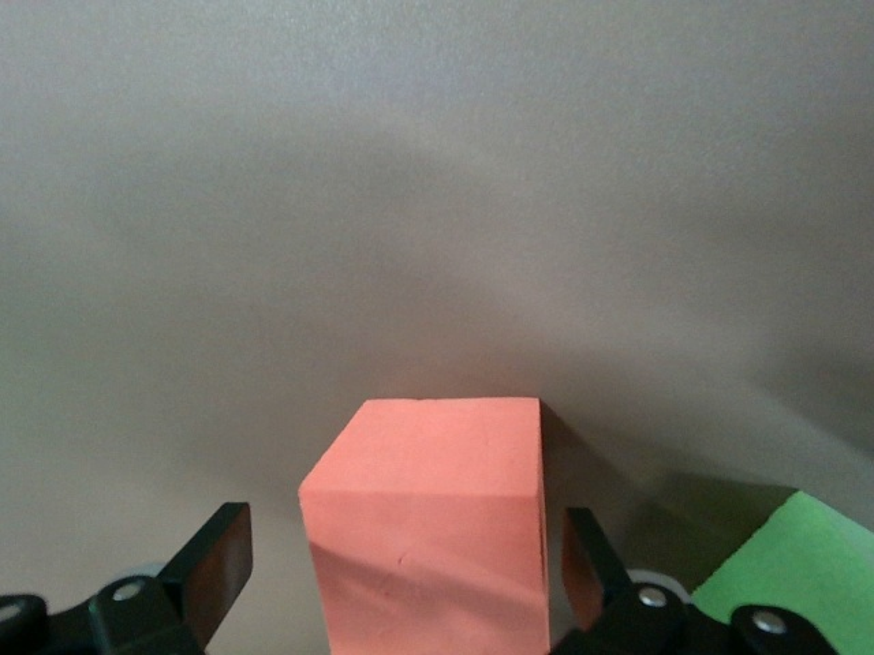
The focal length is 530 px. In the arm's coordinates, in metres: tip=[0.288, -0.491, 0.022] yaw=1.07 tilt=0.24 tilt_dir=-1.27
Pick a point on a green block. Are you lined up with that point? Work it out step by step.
Green block: at (806, 562)
Where the gripper would land: (408, 533)
Gap right in the picture ≈ 0.117 m
Gap up in the picture ≈ -0.006 m
Picture right, in the arm's axes = (cos(yaw), sin(yaw)) = (cos(1.07), sin(1.07)) = (0.480, 0.877)
Picture up, in the arm's axes = (-sin(yaw), cos(yaw)) = (-0.877, 0.480)
Move = gap right · picture right + gap up · picture up = 0.117 · (0.480, 0.877) + (-0.006) · (-0.877, 0.480) = (0.061, 0.100) m
Goal = tip + move = (0.288, -0.491) + (0.061, 0.100) = (0.349, -0.391) m
Distance to move = √(0.061² + 0.100²) = 0.117 m
Lined up (within 0.02 m)? 0.117 ≥ 0.02, so no
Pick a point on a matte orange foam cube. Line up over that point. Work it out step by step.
Matte orange foam cube: at (424, 498)
Where the gripper would land: (408, 533)
Gap right in the picture ≈ 0.012 m
Gap up in the picture ≈ 0.032 m
Picture right, in the arm's axes = (cos(yaw), sin(yaw)) = (cos(1.07), sin(1.07)) = (0.480, 0.877)
Picture up, in the arm's axes = (-sin(yaw), cos(yaw)) = (-0.877, 0.480)
Move = gap right · picture right + gap up · picture up = 0.012 · (0.480, 0.877) + 0.032 · (-0.877, 0.480) = (-0.022, 0.026) m
Goal = tip + move = (0.288, -0.491) + (-0.022, 0.026) = (0.266, -0.465) m
Distance to move = √((-0.022)² + 0.026²) = 0.034 m
Lined up already (within 0.02 m)? 0.034 ≥ 0.02, so no
